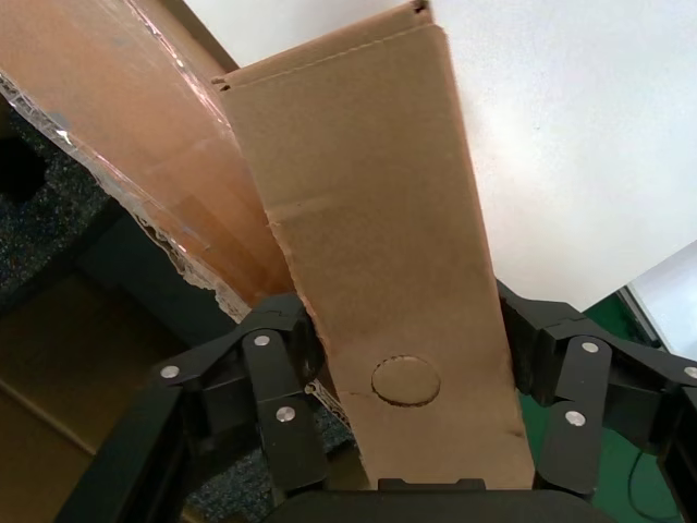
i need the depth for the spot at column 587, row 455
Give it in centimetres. Approximately 8.0 cm.
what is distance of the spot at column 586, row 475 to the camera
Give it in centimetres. Approximately 7.6 cm.
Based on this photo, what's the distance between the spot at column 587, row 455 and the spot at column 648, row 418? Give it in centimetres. Approximately 3.7 cm.
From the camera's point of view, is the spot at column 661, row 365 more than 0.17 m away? No.
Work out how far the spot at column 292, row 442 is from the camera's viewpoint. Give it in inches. Approximately 3.4 in.
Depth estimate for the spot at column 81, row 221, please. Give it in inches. Approximately 9.0 in.
